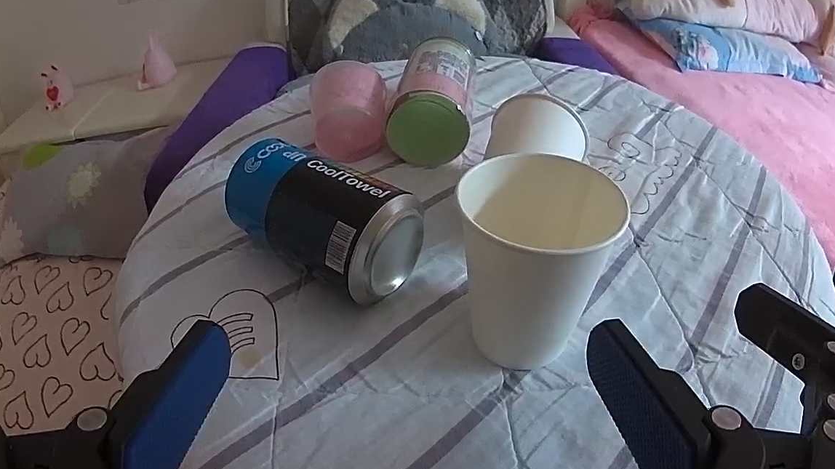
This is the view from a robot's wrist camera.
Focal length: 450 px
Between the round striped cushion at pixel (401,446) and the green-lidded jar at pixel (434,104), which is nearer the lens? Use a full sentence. Of the green-lidded jar at pixel (434,104) and the round striped cushion at pixel (401,446), the shallower in depth is the round striped cushion.
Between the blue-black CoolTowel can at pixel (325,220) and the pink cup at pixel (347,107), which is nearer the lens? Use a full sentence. Of the pink cup at pixel (347,107) and the blue-black CoolTowel can at pixel (325,220), the shallower in depth is the blue-black CoolTowel can.
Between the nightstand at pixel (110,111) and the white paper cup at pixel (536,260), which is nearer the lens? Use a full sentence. Of the white paper cup at pixel (536,260) and the nightstand at pixel (110,111), the shallower in depth is the white paper cup.
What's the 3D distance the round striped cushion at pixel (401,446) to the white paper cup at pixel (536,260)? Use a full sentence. The white paper cup at pixel (536,260) lies at a distance from the round striped cushion at pixel (401,446) of about 0.101 metres.
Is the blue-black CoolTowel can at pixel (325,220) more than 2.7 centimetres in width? yes
